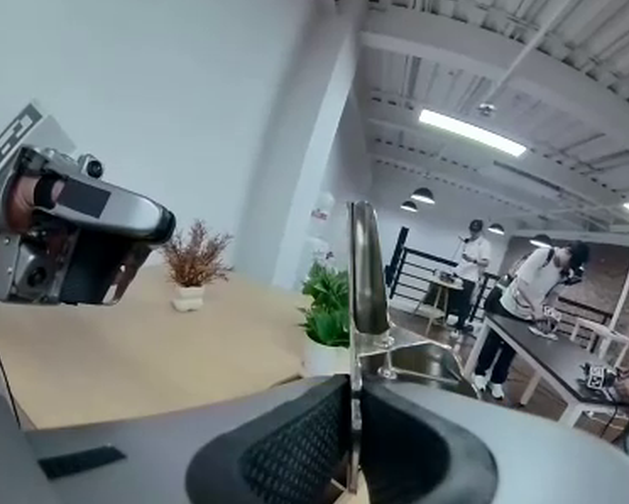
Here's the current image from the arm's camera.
camera depth of point (x=496, y=105): 222 centimeters
sensor-to-point (x=284, y=371) distance: 60 centimeters
nearer of point (x=376, y=132) and point (x=437, y=322): point (x=437, y=322)
point (x=196, y=82) distance from lens: 88 centimeters
spatial distance point (x=376, y=132) to point (x=196, y=82): 398 centimeters
